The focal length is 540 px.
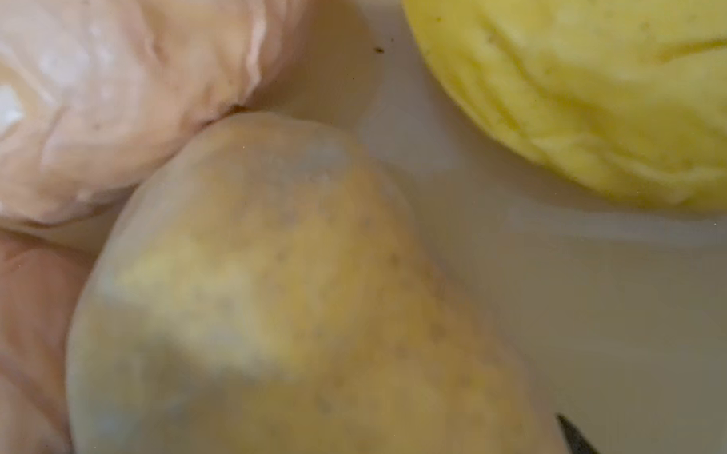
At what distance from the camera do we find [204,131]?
0.078m

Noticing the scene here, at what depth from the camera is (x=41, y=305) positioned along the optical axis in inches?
3.69

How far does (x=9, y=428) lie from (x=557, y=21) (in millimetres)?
98

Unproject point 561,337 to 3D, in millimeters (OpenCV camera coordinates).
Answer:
(39, 20, 114)

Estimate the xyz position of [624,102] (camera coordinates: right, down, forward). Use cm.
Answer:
(3.0, -1.4, 6.2)

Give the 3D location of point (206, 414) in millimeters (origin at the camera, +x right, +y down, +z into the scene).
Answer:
(-18, 19, 63)

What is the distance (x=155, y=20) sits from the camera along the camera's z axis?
0.227ft

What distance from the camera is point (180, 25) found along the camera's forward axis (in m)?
0.070

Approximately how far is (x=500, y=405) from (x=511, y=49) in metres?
0.040

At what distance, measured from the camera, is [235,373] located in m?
0.063

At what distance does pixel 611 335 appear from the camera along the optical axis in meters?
0.112

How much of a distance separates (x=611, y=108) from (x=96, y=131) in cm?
6.8

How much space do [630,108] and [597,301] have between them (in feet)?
0.189

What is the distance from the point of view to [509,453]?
0.225 ft

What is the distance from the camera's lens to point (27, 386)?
8.9cm

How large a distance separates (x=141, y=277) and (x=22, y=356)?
0.131 feet

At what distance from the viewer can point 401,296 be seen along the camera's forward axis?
0.222 ft
